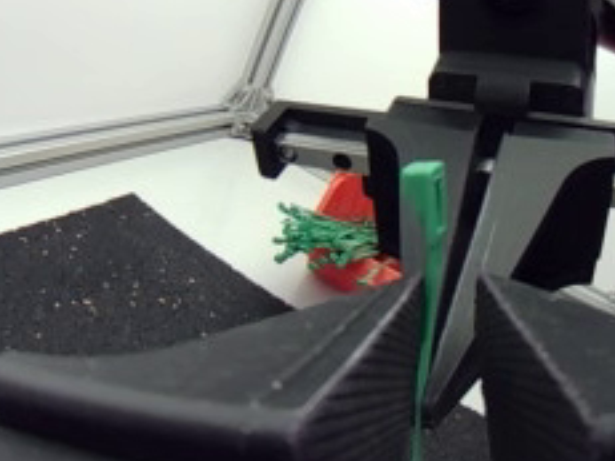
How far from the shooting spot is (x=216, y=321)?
1.765 feet

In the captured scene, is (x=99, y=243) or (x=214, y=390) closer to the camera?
(x=214, y=390)

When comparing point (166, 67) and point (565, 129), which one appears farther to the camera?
point (166, 67)

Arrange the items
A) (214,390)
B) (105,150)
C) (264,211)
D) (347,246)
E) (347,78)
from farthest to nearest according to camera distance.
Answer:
1. (347,78)
2. (264,211)
3. (105,150)
4. (347,246)
5. (214,390)

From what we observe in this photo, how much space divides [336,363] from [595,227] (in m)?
0.12

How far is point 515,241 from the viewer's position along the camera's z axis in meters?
0.13

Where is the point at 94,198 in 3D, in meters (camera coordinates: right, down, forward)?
(-0.243, -0.028, 0.656)

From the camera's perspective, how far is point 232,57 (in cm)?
92.4

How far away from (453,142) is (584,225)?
0.142 feet

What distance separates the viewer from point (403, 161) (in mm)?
156

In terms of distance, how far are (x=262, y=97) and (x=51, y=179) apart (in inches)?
16.67

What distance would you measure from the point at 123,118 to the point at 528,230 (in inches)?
28.53

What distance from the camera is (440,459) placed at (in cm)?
46.9

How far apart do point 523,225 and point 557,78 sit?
0.177ft

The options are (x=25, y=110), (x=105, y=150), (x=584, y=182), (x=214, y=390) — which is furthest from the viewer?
(x=105, y=150)

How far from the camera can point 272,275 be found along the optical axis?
65.6 centimetres

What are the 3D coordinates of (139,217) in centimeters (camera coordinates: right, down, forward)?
(-18.2, -0.9, 63.6)

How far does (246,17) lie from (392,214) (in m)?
0.79

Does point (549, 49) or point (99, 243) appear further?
point (99, 243)

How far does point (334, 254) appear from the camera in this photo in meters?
0.55

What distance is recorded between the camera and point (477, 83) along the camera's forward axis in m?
0.17

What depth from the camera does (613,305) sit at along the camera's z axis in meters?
0.79

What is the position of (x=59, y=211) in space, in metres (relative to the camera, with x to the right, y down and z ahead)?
(-0.265, -0.010, 0.607)
